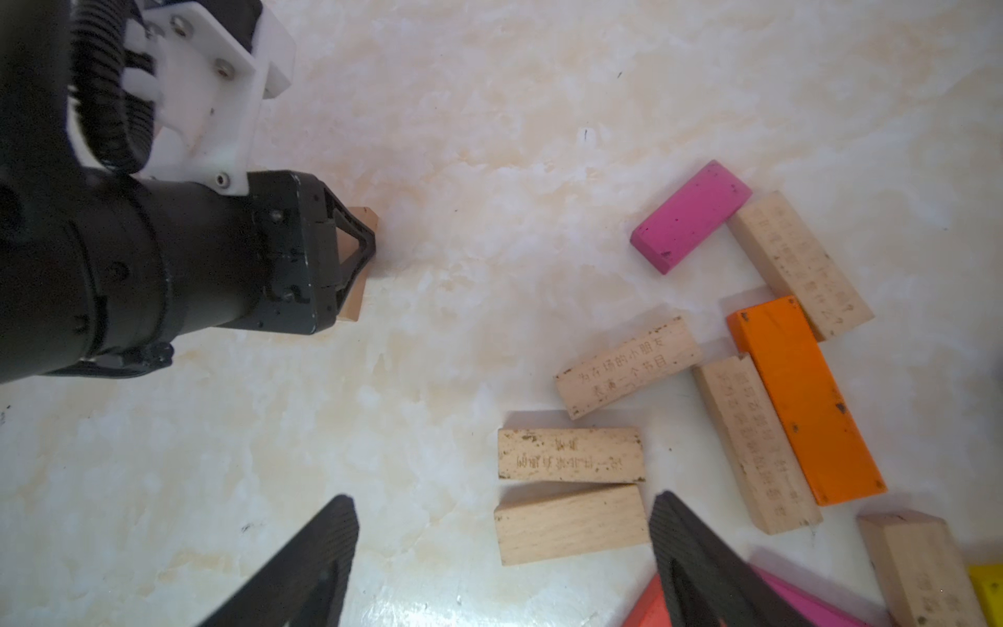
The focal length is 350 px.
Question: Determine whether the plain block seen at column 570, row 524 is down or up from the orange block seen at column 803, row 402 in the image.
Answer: down

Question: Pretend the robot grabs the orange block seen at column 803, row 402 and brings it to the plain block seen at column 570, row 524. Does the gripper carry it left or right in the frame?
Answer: left

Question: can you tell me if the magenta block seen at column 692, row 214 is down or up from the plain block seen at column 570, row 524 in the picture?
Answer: up

